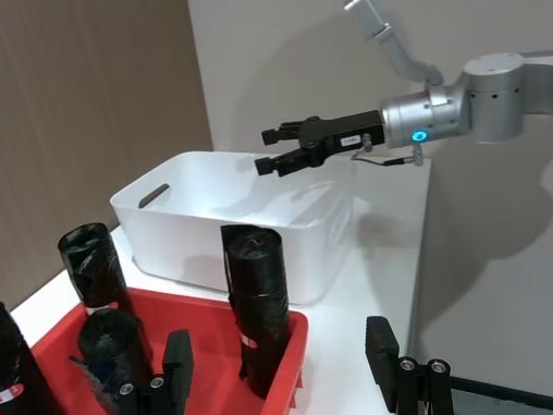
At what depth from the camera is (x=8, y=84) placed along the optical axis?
0.528m

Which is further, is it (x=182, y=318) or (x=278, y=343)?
(x=182, y=318)

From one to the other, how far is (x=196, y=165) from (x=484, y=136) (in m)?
0.428

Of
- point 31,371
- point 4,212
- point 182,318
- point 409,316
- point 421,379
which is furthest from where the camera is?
point 4,212

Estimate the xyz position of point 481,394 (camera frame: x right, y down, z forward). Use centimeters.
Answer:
(55.5, 50.7, 118.6)

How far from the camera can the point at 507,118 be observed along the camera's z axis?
435 mm

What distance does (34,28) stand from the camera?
0.554m

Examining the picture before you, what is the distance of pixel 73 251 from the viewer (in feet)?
1.196

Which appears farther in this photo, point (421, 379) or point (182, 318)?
point (182, 318)

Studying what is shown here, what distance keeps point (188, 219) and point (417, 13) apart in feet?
1.841

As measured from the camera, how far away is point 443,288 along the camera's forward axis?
3.395ft

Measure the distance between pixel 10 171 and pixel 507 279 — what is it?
0.983 metres

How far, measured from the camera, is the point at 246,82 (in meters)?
0.921

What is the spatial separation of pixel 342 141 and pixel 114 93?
0.427m

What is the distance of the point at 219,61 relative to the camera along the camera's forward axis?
91.7 cm

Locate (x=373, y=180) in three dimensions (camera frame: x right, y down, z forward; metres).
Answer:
(0.183, -0.052, 0.818)

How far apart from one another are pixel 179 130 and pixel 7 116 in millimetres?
389

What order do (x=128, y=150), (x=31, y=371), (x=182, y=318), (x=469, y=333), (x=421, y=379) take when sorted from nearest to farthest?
(x=421, y=379)
(x=31, y=371)
(x=182, y=318)
(x=128, y=150)
(x=469, y=333)

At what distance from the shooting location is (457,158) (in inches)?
34.14

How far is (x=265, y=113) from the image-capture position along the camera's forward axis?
94.2cm

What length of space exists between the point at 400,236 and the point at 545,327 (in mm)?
608

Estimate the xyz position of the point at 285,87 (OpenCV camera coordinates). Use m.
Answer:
(0.019, -0.252, 0.898)

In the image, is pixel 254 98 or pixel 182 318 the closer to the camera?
pixel 182 318
